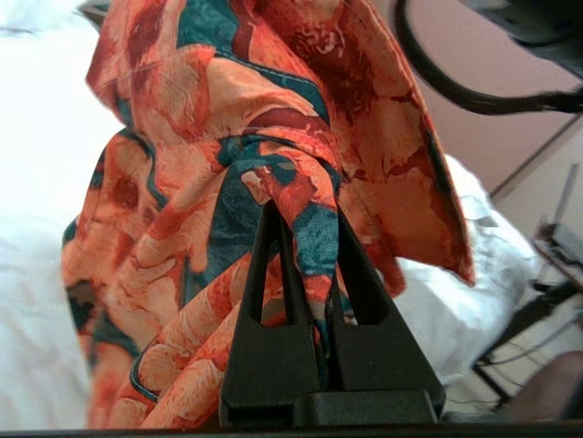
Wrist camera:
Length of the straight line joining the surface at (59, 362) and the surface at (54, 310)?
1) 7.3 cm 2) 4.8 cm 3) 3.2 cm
1
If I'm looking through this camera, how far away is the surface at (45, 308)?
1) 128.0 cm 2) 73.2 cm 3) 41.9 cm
3
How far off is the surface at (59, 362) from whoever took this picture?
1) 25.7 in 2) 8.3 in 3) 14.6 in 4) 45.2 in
3
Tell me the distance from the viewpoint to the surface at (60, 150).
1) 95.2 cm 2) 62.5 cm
2
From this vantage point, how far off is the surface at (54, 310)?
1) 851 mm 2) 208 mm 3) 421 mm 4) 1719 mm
3
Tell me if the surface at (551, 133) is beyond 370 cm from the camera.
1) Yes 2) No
2
